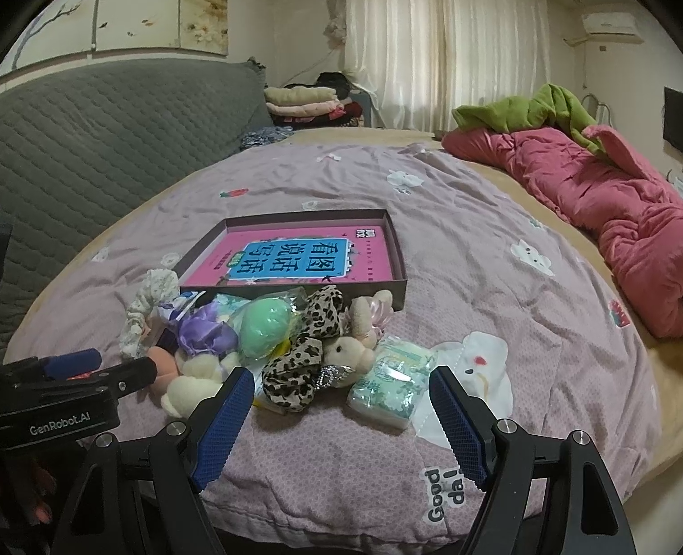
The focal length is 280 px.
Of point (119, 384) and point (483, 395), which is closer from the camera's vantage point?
point (119, 384)

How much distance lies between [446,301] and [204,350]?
257 mm

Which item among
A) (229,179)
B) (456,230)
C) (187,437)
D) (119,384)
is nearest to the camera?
(187,437)

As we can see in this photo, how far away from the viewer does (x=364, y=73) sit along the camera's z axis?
221.6cm

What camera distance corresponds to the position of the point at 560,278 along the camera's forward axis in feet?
1.092

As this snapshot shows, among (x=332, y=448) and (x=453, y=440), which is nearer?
(x=453, y=440)

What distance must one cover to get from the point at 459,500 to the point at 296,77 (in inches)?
117.55

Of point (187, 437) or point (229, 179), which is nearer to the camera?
point (187, 437)

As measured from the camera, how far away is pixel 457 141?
97.4cm

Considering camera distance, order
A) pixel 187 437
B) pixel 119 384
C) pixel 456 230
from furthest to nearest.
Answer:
pixel 456 230 > pixel 119 384 > pixel 187 437

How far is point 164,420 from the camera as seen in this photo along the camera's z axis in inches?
7.51

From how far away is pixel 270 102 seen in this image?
1.655 m

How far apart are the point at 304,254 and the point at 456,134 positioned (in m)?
0.965

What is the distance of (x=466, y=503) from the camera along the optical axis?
5.32 inches

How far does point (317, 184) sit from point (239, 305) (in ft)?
1.483

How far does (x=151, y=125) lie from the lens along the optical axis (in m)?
0.699

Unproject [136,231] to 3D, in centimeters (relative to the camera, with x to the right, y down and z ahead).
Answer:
(-47.3, -11.6, 51.2)

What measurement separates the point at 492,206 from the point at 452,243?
0.754 feet

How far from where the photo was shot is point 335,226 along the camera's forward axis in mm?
481

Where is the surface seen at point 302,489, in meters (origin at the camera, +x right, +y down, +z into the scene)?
(-0.029, 0.151, 0.157)

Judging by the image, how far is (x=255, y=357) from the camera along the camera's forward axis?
0.220 metres

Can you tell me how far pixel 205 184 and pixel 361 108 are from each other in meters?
2.117

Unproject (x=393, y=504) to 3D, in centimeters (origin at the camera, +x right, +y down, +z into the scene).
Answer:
(3.7, 15.8, 14.4)
